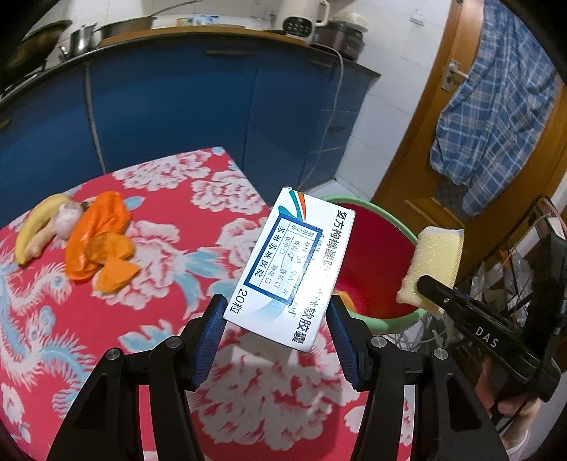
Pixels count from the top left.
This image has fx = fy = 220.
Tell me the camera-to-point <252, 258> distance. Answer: The camera sees point <252, 258> at a depth of 4.7 inches.
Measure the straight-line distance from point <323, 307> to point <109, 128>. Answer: The Euclidean distance from point <323, 307> to point <109, 128> measures 22.0 inches.
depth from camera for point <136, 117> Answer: Along the camera's viewing axis, point <136, 117> is 14.7 inches out.
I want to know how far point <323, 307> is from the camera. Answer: In camera coordinates, point <323, 307> has a depth of 4.3 inches.
